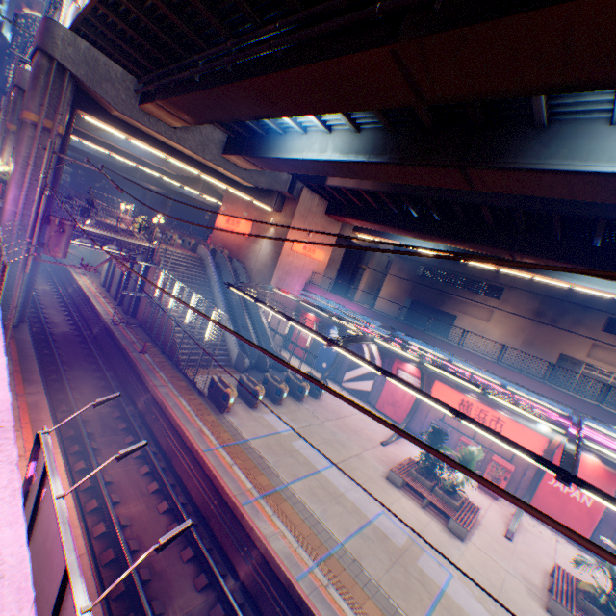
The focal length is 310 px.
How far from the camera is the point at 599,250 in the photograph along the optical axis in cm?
1642

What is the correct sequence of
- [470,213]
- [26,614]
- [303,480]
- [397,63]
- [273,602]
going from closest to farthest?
[26,614], [397,63], [273,602], [303,480], [470,213]

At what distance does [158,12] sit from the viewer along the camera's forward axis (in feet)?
37.1

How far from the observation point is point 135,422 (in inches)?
577

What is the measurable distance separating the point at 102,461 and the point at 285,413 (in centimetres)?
940

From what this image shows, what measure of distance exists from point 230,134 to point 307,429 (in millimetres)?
19278

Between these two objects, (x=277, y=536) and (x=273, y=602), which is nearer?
(x=273, y=602)

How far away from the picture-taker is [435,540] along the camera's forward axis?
12.8 metres

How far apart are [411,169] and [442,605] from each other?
50.8 feet

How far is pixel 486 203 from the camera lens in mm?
17125

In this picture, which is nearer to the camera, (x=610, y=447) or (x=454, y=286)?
(x=610, y=447)

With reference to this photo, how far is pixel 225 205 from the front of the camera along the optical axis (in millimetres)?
34375

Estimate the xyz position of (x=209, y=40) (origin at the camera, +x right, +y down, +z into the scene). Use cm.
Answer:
(-370, -1001, 1155)

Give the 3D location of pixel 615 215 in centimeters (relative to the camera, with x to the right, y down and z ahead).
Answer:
(1364, -412, 1366)

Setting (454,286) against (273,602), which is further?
(454,286)

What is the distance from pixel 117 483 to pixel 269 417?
7.83 meters

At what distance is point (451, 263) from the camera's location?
1651 inches

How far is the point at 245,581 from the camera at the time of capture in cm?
987

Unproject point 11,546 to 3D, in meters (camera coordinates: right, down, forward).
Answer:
(-2.13, 1.71, 2.21)

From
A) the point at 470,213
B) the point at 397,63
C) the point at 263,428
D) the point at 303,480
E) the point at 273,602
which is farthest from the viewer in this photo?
the point at 470,213

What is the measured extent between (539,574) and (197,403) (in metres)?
17.2

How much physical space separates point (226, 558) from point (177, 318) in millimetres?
13783

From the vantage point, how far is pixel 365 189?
22.5m
